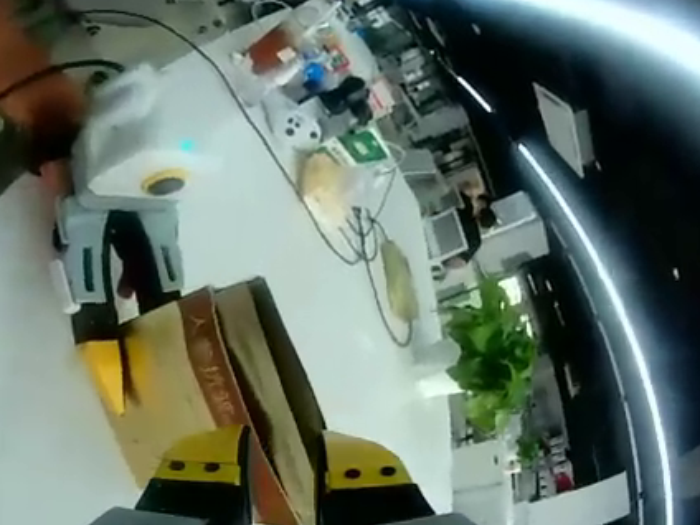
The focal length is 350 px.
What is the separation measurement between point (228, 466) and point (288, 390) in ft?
0.17

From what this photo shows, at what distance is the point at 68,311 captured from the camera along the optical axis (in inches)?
6.05

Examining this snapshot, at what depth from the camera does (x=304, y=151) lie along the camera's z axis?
662 mm

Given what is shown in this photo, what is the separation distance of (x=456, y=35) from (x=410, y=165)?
14.749 feet

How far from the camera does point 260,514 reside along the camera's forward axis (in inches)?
5.40

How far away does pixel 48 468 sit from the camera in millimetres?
132

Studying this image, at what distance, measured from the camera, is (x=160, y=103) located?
6.27 inches

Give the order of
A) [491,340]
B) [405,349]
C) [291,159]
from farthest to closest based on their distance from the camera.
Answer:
[405,349] > [491,340] > [291,159]

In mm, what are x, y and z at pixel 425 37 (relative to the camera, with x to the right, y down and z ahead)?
(1467, -3912, 5173)

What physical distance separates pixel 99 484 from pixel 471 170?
6290 mm

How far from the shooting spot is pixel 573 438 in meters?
4.55

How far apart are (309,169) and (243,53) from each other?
0.899 ft

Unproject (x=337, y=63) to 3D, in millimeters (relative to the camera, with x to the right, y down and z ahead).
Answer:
(-20, -659, 1035)

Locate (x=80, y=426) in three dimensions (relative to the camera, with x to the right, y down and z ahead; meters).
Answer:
(-0.179, 0.115, 0.168)

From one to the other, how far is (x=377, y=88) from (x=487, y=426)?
3.865 ft

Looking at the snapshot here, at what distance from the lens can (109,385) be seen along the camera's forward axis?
0.516 feet

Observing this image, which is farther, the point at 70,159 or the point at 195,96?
the point at 195,96

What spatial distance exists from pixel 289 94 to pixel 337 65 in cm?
51.1

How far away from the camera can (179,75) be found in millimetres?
400

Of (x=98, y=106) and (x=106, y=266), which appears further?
(x=106, y=266)

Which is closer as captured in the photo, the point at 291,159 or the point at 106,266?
the point at 106,266

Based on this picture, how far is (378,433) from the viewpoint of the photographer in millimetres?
576

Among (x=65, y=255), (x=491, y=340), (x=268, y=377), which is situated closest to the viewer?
(x=268, y=377)
